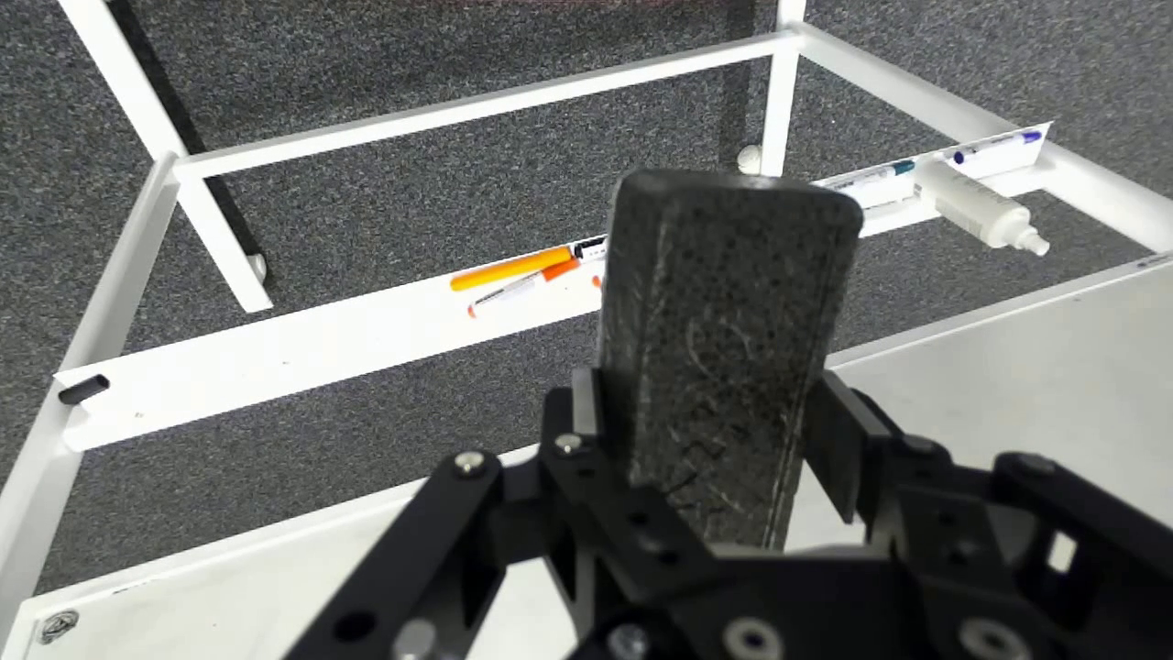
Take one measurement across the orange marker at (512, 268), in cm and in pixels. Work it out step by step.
Real span ≈ 13.5 cm
Edges: (451, 286), (571, 252)
Span in the image = sqrt((571 - 451)^2 + (286 - 252)^2) = 125 px
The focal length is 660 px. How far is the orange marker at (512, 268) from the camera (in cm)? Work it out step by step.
Distance from the camera = focal length * real span / span in the image = 660 * 13.5 / 125 = 71.3 cm
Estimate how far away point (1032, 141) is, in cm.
87.2
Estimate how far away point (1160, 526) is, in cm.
10.5
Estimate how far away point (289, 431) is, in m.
1.847
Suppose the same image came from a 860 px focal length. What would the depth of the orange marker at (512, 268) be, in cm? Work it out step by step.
Distance from the camera = focal length * real span / span in the image = 860 * 13.5 / 125 = 92.9 cm
